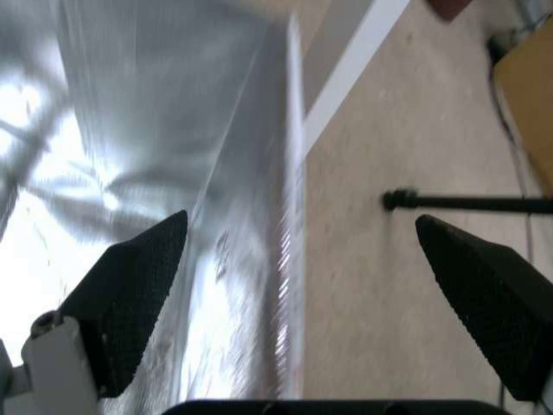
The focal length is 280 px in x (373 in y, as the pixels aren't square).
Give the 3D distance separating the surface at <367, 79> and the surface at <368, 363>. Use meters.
0.439 m
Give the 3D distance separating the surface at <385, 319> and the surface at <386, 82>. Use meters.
0.407 m
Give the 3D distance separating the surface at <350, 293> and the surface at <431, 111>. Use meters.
0.464 m
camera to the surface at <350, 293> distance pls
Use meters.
0.436 m
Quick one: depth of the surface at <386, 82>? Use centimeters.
63.5 cm
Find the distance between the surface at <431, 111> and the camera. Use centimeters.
68.4 cm
